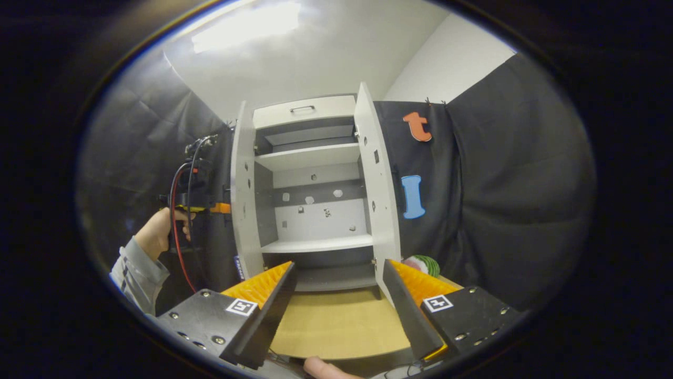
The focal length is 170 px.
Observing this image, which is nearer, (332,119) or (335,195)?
(332,119)

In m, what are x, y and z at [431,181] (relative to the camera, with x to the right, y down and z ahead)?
(0.635, -0.090, 1.016)

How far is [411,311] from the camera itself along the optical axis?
0.226ft

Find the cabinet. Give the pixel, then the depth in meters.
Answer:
(310,157), 0.777 meters

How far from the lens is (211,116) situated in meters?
0.81

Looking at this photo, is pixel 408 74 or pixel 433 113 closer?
pixel 433 113

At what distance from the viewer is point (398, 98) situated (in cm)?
189.7

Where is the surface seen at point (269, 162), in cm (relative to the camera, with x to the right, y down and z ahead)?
(-32.3, -16.9, 75.1)

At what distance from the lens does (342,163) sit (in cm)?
96.2

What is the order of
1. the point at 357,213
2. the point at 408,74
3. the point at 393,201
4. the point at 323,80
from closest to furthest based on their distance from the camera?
the point at 393,201
the point at 357,213
the point at 408,74
the point at 323,80

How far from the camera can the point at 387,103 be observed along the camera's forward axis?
110.3 centimetres

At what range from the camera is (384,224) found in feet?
1.47

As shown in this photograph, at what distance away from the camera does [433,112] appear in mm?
1043

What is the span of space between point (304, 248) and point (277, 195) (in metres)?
0.45

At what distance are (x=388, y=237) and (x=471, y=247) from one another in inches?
39.71

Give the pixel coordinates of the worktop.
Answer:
[336, 326]

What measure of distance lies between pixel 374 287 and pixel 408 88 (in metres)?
2.30

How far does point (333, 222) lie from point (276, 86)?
215.6cm

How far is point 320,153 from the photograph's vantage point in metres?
0.73
